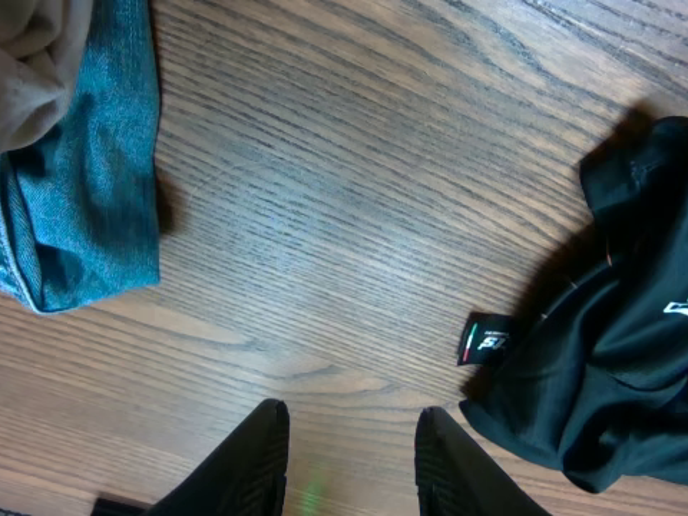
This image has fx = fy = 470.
Distance from the claw tips to the black garment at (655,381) is estimated at 12.4 cm.
Distance from the claw tips to the small tag at (486,341) is estimated at 12.0 cm.
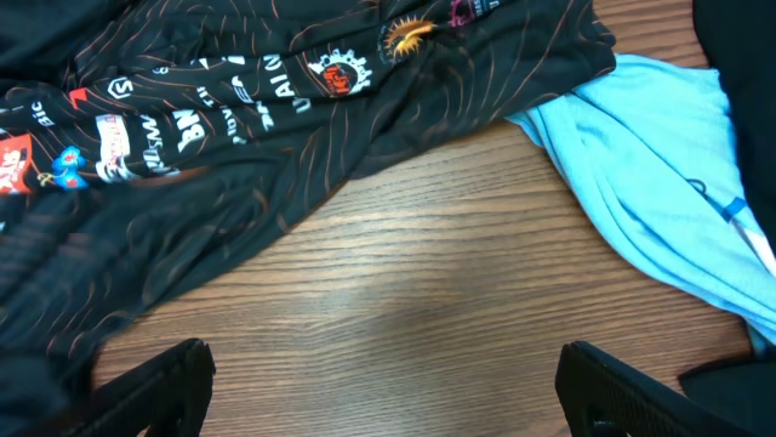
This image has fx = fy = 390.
Distance from the claw tips to the black garment at (270,97) is estimated at 24.0 cm.
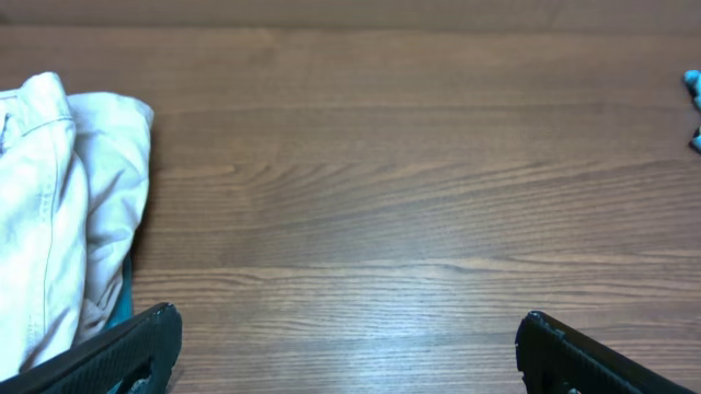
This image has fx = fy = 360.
Distance from the claw tips to the white garment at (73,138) is estimated at 31.8 cm.
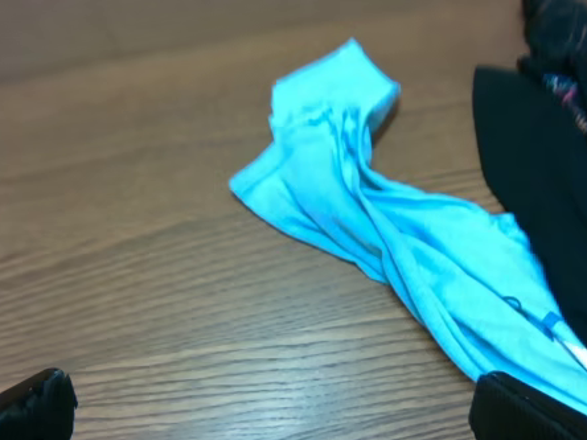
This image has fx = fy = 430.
Distance from the claw tips to the black garment at (538,163) is estimated at 38.5 cm.
